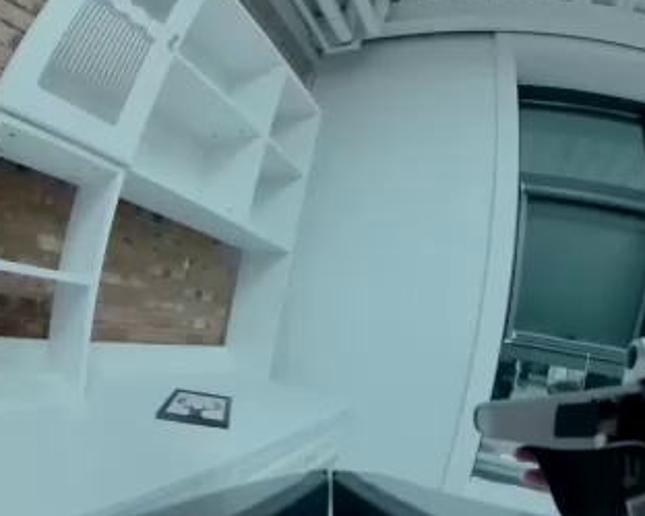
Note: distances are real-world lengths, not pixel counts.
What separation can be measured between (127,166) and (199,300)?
2.332ft

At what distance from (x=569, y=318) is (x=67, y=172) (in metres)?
1.966

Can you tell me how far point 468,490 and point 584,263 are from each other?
123.8 cm

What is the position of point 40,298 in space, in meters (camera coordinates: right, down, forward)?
(-0.761, 0.075, 0.678)

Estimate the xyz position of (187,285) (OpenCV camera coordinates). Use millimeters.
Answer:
(-524, 97, 1159)

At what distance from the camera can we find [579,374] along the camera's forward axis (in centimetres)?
115.3

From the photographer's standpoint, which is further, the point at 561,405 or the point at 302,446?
the point at 302,446

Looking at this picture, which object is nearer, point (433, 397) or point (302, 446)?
point (302, 446)

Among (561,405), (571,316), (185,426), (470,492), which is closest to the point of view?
(561,405)

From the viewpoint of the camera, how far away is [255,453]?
0.492m

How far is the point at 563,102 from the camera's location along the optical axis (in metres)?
1.514

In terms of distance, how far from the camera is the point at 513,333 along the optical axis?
4.424 feet

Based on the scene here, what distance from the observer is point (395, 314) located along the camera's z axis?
1274 mm

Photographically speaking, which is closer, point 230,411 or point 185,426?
point 185,426

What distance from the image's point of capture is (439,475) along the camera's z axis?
101.9cm

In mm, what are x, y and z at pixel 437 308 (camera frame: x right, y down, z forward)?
(472, 199, 1220)

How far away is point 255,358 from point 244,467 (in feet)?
2.340

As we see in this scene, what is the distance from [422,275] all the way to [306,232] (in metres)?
0.594

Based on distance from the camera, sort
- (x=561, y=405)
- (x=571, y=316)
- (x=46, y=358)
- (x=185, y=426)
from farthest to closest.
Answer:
1. (x=571, y=316)
2. (x=46, y=358)
3. (x=185, y=426)
4. (x=561, y=405)

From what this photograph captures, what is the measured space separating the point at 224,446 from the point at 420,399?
913 millimetres

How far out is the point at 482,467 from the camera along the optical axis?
1.160 metres

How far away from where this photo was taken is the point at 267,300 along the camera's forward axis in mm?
1208

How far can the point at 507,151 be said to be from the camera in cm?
128.5
